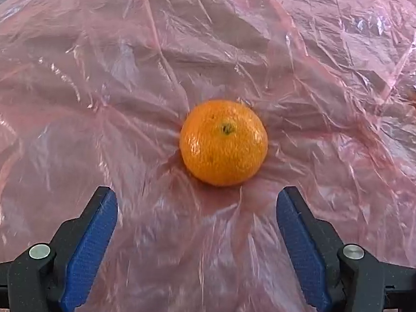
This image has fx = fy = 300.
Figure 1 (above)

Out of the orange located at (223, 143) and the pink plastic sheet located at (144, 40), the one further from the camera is the pink plastic sheet.
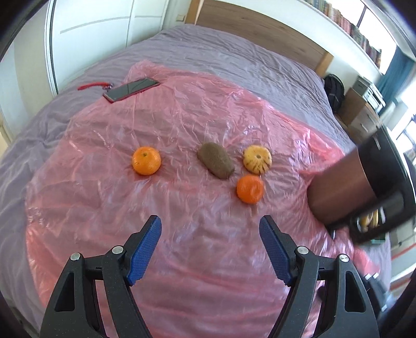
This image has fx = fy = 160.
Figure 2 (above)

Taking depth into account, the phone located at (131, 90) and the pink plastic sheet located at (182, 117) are 20 cm apart.
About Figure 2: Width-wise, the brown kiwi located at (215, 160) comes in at 4 cm.
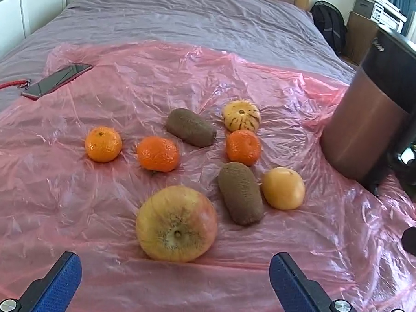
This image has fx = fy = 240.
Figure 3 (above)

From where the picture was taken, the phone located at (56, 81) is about 42 cm away.
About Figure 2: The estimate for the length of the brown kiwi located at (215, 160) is 7 cm.
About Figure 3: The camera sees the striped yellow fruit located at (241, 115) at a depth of 32 cm.
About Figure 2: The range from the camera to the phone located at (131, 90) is 35 cm.
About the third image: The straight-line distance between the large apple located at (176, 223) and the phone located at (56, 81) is 42 cm.
